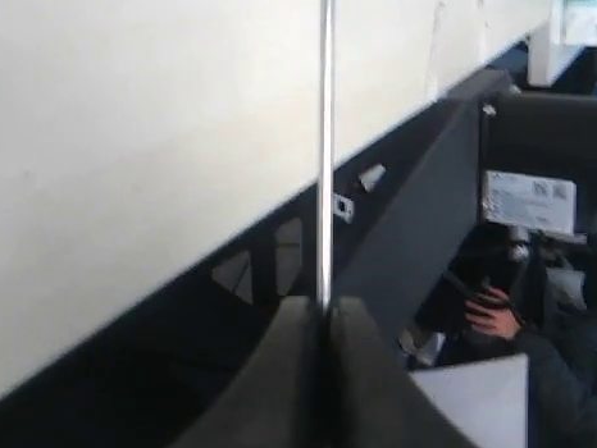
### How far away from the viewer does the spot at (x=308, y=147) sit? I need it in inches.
~10.7 inches

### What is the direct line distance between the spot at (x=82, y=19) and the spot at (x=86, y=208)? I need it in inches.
~1.9 inches

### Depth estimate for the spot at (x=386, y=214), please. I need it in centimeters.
~39.1 centimeters

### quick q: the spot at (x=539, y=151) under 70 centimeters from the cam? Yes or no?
yes

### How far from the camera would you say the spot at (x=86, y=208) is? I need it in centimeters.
~16.9 centimeters

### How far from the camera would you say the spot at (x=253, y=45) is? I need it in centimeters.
~22.7 centimeters

